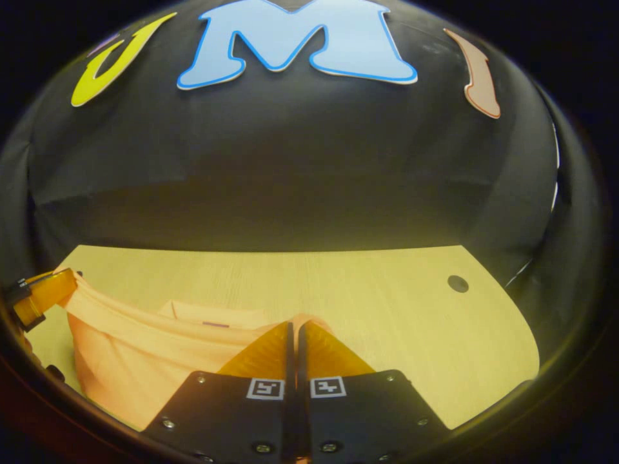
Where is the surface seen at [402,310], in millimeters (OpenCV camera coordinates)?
(153, 143, 288)

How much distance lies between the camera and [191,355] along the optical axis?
6.61 inches

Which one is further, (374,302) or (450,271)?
(450,271)

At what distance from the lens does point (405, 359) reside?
20.5cm

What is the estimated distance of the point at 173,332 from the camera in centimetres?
18.8

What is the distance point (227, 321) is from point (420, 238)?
43.2cm

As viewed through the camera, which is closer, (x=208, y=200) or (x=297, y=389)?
(x=297, y=389)

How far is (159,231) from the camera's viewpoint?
1.117ft

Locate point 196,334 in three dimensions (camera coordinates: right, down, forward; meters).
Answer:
(-0.133, 0.140, 0.192)

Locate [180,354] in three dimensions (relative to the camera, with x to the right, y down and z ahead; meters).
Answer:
(-0.150, 0.165, 0.165)

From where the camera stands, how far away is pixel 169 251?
37.6 centimetres

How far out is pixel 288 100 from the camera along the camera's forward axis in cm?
23.2

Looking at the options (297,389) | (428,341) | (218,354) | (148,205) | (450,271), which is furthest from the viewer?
(450,271)

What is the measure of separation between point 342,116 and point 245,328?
36.2cm

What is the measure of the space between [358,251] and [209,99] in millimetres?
424

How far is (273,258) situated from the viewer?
0.40m

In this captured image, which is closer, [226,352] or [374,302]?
[226,352]

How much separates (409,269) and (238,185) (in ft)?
1.22

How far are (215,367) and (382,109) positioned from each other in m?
0.44

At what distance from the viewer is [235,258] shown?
1.253 feet

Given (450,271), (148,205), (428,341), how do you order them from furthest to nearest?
1. (450,271)
2. (148,205)
3. (428,341)

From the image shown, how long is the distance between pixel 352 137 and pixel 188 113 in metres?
0.26

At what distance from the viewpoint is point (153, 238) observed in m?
0.35
